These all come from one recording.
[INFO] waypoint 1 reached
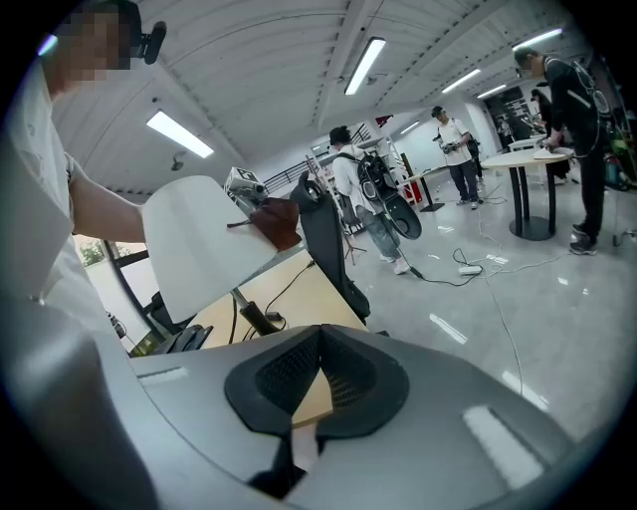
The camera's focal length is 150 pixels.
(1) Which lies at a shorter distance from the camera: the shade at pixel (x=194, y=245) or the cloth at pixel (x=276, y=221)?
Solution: the shade
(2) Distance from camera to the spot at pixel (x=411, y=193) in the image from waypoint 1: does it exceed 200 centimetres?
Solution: yes
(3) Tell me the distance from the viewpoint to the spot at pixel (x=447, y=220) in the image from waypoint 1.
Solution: about 193 centimetres
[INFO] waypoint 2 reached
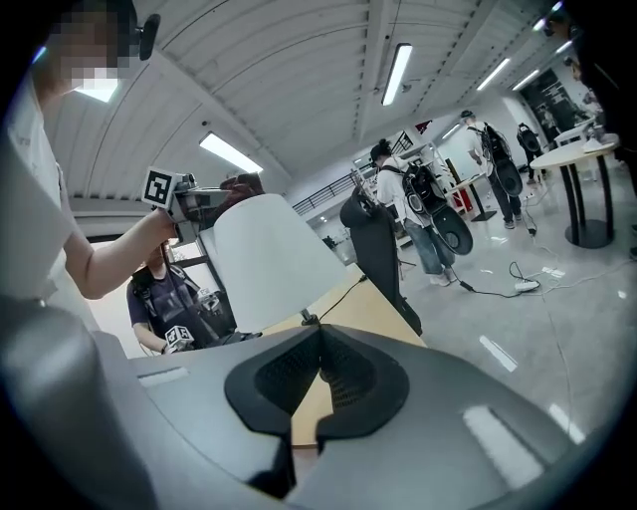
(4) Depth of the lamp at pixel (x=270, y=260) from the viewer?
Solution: about 18 centimetres
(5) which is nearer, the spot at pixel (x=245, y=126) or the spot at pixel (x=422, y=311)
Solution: the spot at pixel (x=422, y=311)
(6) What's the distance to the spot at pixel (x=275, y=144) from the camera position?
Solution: about 226 centimetres
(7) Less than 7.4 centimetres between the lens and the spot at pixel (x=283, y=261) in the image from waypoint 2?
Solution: no
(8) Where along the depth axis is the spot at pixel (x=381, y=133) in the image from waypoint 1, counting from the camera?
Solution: about 324 centimetres
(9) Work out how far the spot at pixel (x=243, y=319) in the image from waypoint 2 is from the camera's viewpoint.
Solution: about 18 centimetres
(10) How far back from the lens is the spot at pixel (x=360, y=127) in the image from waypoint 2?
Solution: about 262 centimetres
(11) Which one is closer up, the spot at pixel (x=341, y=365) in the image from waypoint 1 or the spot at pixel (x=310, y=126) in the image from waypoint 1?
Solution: the spot at pixel (x=341, y=365) in the image from waypoint 1
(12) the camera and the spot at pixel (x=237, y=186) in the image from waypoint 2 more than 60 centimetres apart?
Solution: no
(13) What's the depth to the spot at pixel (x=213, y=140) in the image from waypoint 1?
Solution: about 181 centimetres
